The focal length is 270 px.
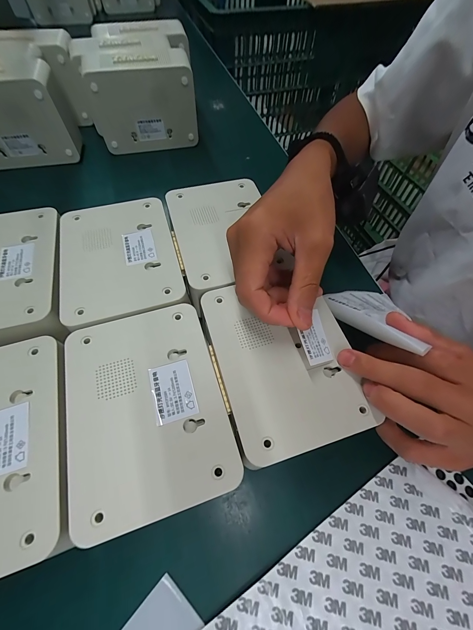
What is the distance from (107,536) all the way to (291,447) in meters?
0.117

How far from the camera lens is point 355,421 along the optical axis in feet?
0.609

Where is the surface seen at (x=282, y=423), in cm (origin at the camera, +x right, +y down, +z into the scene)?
(3.1, 7.4, 18.3)

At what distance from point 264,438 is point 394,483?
0.398 feet

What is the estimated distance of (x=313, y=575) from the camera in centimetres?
18.1

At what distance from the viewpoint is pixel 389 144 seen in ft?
1.018

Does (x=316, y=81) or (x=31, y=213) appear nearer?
(x=31, y=213)

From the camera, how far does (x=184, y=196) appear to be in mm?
294

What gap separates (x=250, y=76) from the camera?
2.179ft

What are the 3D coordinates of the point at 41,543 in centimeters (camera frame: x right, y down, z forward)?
(-10.7, 12.6, 14.7)

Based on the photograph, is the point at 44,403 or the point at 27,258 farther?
the point at 27,258

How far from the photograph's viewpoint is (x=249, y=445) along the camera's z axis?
0.577 ft

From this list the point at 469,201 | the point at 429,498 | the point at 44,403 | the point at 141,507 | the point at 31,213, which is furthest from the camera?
the point at 31,213

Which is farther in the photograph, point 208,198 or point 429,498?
point 208,198

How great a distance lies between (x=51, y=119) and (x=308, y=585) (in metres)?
0.553

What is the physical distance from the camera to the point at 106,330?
0.214m

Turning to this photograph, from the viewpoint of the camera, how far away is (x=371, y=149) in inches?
12.62

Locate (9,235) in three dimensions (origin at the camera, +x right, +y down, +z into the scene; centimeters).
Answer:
(-21.8, -7.6, 25.7)

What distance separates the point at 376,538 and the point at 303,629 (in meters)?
0.073

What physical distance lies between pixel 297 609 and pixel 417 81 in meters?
0.435

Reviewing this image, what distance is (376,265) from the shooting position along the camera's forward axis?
47.1cm

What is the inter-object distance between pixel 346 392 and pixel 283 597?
0.453 feet

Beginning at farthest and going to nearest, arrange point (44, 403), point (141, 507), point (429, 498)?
point (429, 498)
point (44, 403)
point (141, 507)
